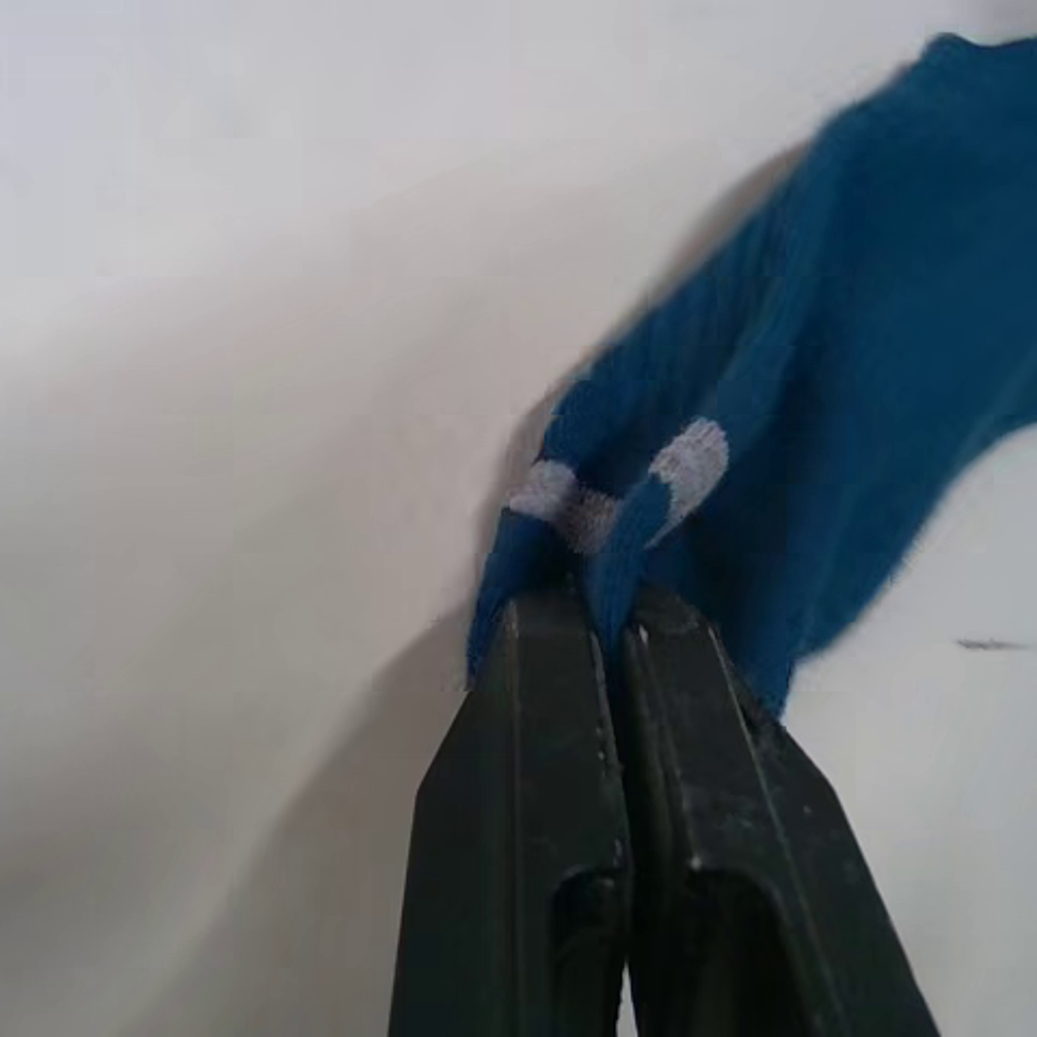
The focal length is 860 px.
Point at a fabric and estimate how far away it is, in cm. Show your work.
Position in the image: (835, 346)
Opposite edges: (724, 245), (954, 474)
Apparent size = sqrt((954 - 724)^2 + (474 - 245)^2) = 325 px
Physical size ≈ 4.9 cm
Distance from the camera = focal length * physical size / apparent size = 860 * 4.9 / 325 = 13.0 cm
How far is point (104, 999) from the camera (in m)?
0.07
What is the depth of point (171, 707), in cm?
8.0
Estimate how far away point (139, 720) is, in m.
0.08
